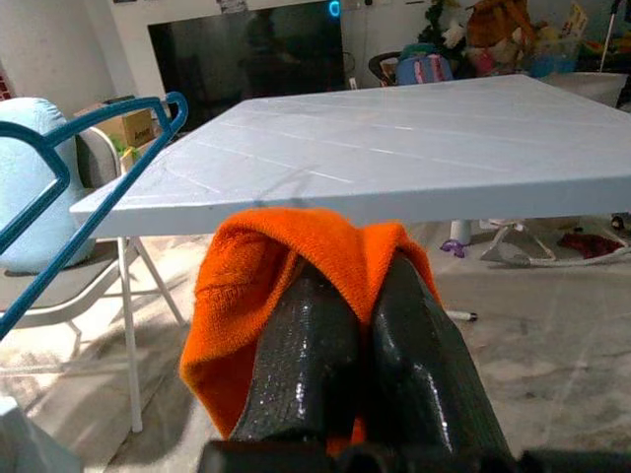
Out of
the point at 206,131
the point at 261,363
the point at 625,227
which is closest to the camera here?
the point at 261,363

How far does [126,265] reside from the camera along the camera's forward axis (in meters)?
1.056

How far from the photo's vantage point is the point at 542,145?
493 millimetres

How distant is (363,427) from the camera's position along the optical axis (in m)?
0.065

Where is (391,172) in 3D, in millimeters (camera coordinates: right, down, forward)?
(91, -69, 470)

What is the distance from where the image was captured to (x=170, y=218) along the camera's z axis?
0.475 meters

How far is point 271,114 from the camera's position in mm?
869

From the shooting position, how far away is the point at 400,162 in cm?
49.9

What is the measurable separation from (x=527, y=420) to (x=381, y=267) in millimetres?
1066

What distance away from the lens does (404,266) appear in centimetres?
7.5

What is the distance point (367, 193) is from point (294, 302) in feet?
1.226

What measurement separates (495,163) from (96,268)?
0.947 meters

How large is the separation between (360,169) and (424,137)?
0.498 ft

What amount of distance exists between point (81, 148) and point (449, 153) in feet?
3.201

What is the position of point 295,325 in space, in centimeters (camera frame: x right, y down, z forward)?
(-0.3, 1.5, 6.4)

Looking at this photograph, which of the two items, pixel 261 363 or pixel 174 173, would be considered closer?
pixel 261 363

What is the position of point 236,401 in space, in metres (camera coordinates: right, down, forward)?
(-0.017, 0.037, 0.087)

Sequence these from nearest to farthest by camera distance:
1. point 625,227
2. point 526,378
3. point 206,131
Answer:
1. point 206,131
2. point 526,378
3. point 625,227

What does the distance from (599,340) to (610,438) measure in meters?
0.310

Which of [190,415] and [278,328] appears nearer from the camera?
[278,328]

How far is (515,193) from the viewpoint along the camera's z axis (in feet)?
1.363

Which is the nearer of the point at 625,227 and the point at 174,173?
the point at 174,173

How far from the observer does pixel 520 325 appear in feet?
3.876
